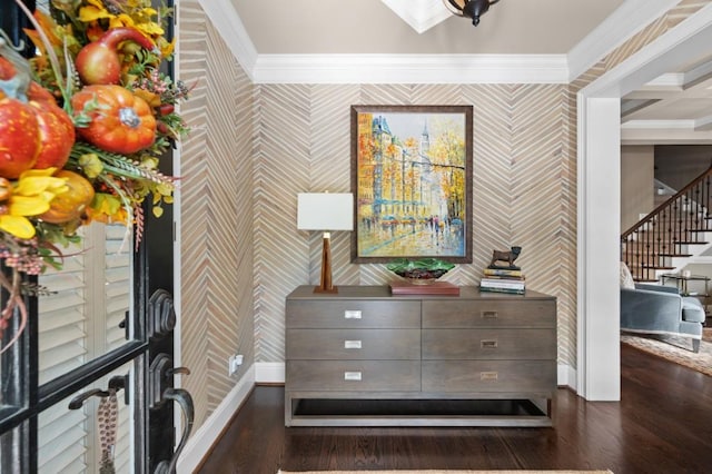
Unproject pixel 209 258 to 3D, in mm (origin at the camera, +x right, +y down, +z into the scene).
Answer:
(-817, 121, 2146)

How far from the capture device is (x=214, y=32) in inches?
86.1

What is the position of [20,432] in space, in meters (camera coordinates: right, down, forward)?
(-0.44, 0.26, 0.50)

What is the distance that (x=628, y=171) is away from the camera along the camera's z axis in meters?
7.08

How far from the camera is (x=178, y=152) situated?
176 centimetres

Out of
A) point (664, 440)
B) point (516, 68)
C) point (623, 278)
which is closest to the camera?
point (664, 440)

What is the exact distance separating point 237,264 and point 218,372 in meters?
0.71

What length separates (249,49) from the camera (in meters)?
2.77

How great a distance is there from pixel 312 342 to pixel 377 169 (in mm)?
1416

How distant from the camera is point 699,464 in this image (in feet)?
6.61

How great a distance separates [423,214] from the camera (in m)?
3.04

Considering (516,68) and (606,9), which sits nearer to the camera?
(606,9)

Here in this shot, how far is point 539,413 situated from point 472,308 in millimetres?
852

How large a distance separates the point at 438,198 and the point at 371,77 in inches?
43.0

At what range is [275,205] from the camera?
306 centimetres

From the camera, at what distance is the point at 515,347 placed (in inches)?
94.0

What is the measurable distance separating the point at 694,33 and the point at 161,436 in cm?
277

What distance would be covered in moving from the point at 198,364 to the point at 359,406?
119 cm

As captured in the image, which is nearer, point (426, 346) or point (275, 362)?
point (426, 346)

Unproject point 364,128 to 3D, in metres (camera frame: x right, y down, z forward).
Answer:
(0.07, -0.85, 3.03)

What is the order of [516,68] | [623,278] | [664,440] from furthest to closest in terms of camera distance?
[623,278]
[516,68]
[664,440]

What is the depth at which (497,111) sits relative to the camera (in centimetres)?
306

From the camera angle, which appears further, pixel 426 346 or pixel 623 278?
pixel 623 278
